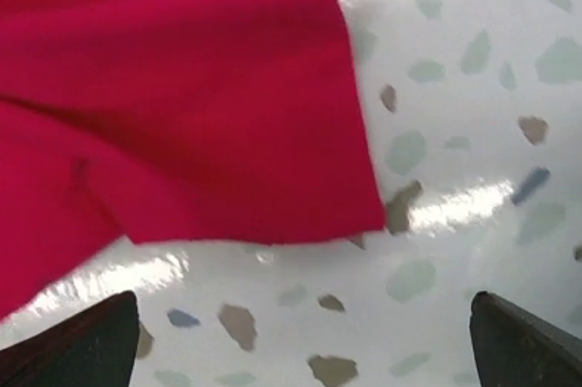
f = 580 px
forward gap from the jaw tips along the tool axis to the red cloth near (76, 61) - 0.079 m
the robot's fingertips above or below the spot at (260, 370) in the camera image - above
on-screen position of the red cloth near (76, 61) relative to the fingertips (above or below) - above
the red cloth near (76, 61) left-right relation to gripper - left
